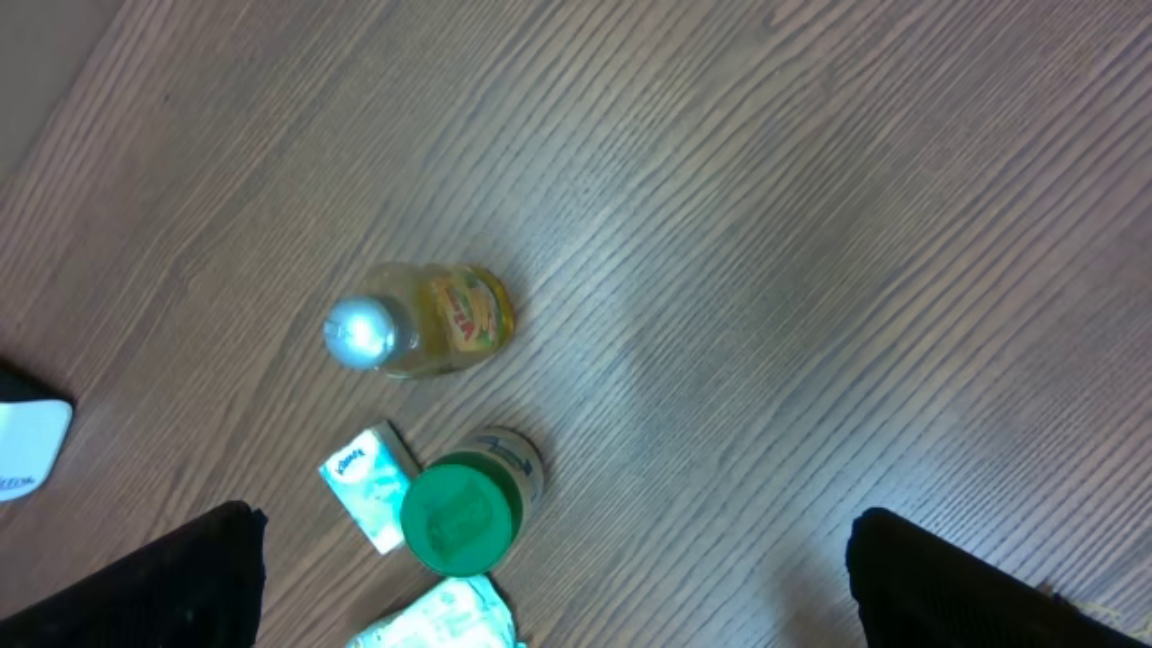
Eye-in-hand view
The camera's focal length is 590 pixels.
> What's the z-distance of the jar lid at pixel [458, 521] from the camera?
I'd say 32.5 centimeters.
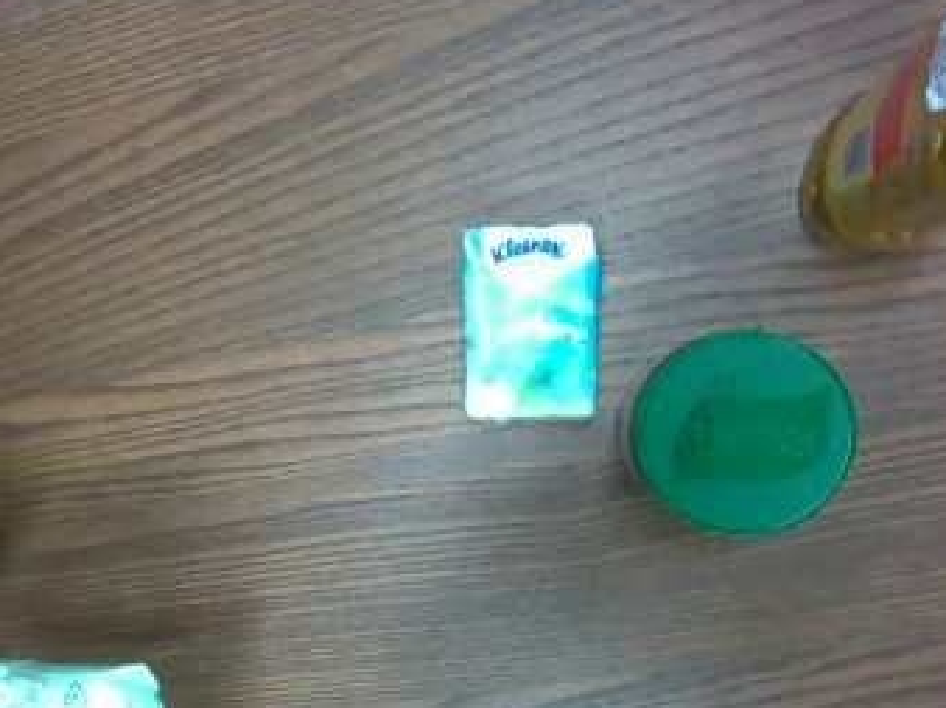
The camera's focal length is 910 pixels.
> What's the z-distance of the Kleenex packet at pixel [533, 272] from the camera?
I'd say 34.9 centimeters.
